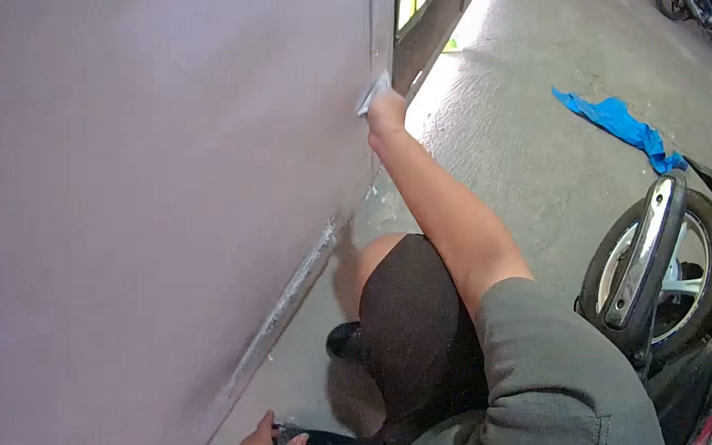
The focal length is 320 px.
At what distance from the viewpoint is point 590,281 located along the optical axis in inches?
28.65

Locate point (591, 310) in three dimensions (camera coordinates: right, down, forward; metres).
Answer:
(0.643, 0.253, 0.687)

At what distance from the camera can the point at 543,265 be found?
812mm

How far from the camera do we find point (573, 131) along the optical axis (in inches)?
36.69

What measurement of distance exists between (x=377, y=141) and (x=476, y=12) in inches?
45.98

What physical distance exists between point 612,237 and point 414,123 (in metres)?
0.721

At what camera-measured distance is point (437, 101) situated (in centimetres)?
99.0

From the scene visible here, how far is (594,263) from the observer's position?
749 mm

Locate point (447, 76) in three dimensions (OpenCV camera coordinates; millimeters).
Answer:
(322, -505, 1012)

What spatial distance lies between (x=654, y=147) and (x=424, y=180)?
1250 millimetres

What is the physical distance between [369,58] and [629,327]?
67.7cm

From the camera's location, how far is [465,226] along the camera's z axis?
36.8cm

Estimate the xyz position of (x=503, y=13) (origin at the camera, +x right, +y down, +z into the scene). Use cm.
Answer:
(70.7, -97.0, 116.6)

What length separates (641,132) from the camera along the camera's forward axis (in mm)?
903

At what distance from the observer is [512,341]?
226mm

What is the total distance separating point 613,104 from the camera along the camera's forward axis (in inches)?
38.49
